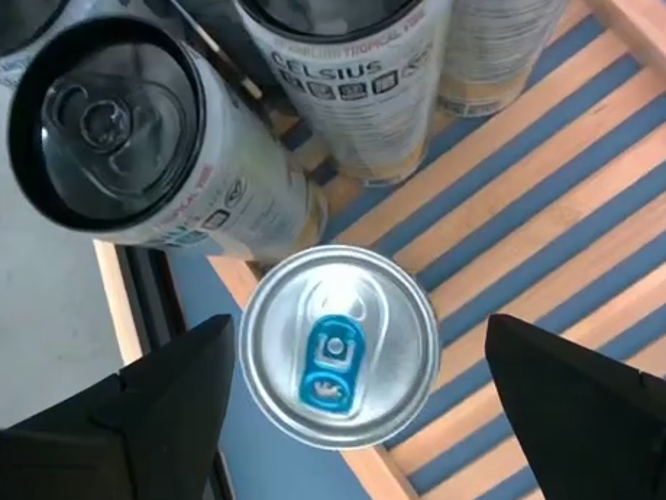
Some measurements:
The camera is separated from the spot at <663, 13> by 22.9 centimeters.
In camera coordinates, the spot at <417, 18> has a depth of 11.1 centimeters.
distance from the spot at <620, 183> to the spot at <307, 254> is roughly 19.0 centimeters
Out of the spot at <222, 383> and the spot at <620, 183>, closest to the camera is the spot at <222, 383>.
Measured from the camera, the closer of the spot at <196, 284> and the spot at <307, 254> is the spot at <307, 254>.
In camera coordinates, the spot at <430, 225> has a depth of 25.4 centimeters.
